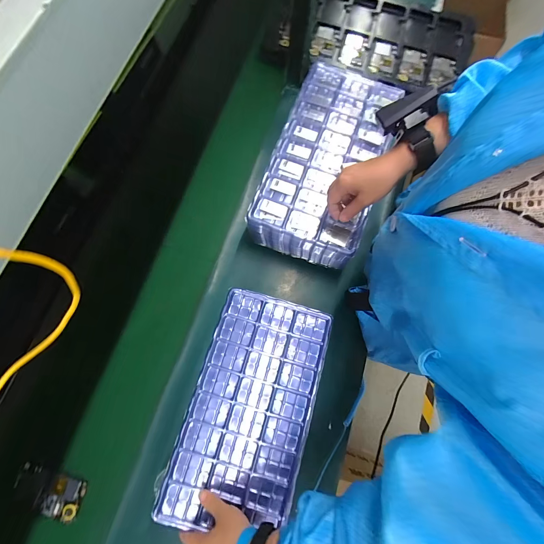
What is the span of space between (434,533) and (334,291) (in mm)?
417

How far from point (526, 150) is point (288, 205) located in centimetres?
35.8

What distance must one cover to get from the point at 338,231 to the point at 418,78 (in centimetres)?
60.0

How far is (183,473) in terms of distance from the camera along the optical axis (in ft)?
1.45

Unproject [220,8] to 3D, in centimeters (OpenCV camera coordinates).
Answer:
(-13.2, -66.9, 67.0)

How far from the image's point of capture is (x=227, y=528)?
389mm

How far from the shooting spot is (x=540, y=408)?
14.2cm

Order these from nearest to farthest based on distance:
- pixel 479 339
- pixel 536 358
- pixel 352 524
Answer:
pixel 536 358
pixel 479 339
pixel 352 524

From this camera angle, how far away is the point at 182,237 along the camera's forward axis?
60.9cm

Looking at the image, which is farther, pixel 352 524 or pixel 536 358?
pixel 352 524

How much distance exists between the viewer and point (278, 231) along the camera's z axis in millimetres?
483

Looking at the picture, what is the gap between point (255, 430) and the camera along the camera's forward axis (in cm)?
45.8

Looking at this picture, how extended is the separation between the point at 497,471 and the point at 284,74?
32.97 inches

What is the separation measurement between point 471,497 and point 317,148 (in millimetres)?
532

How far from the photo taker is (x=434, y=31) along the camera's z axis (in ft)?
2.59

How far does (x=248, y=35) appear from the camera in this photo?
0.75 metres

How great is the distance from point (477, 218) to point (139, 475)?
2.048 feet

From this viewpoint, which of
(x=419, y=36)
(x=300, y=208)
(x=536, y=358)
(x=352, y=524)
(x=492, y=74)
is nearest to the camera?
(x=536, y=358)

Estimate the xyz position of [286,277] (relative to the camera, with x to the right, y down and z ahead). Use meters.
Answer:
(0.033, 0.012, 0.584)

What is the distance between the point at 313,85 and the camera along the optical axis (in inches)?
22.16

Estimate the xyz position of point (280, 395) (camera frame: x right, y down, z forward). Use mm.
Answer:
(15, 223, 475)

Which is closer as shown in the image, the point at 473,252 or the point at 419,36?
the point at 473,252
